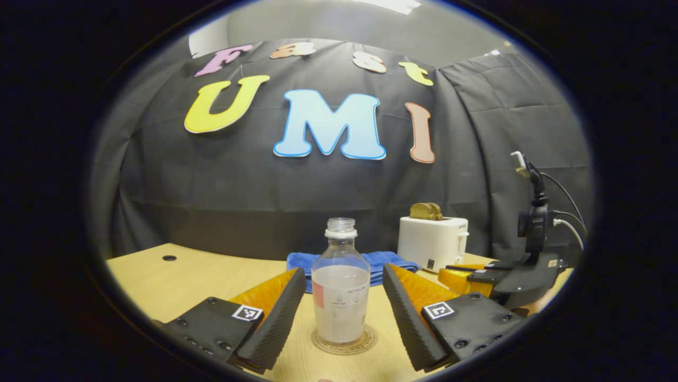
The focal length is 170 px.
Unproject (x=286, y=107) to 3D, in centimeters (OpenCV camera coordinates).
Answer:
(-18.9, -36.0, 52.0)

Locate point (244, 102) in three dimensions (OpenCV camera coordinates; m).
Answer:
(-0.364, -0.405, 0.486)

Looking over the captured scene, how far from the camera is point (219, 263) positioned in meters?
0.366

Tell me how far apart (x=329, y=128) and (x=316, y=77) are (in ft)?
1.038

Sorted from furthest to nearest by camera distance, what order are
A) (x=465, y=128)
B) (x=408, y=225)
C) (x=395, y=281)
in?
(x=465, y=128) → (x=408, y=225) → (x=395, y=281)

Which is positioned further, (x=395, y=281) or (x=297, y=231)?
(x=297, y=231)

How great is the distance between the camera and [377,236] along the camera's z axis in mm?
538

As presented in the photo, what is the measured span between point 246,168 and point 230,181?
0.240 ft

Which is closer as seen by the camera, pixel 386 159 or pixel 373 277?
pixel 373 277

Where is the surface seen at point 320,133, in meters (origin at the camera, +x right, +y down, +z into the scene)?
(-0.060, -0.232, 0.529)

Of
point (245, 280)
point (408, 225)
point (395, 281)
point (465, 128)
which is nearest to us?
point (395, 281)

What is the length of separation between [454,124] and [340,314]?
98.6 cm

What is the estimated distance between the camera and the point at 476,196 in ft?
2.075

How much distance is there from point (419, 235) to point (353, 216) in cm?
21.6

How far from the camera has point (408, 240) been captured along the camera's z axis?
46.1 centimetres

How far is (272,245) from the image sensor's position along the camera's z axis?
19.00 inches

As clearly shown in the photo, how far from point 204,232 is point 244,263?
20.9cm

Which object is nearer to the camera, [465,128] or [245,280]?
[245,280]

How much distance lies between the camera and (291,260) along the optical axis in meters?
0.430

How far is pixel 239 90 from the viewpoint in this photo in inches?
19.12

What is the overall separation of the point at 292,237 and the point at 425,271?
16.02 inches

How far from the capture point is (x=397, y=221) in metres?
0.553

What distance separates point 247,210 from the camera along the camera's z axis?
1.554 feet
